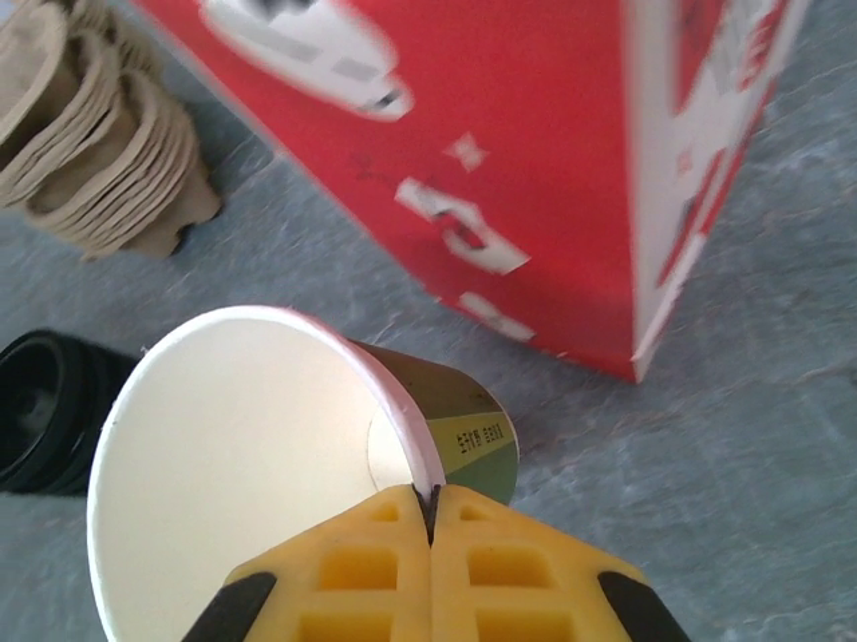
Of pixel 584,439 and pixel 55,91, pixel 55,91 is higher.
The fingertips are 153 mm off the countertop.
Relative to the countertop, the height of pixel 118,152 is 88 mm.
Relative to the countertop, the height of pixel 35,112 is 127 mm.
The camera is 245 mm above the countertop.
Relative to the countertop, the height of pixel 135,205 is 65 mm.
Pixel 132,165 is 81 mm above the countertop.
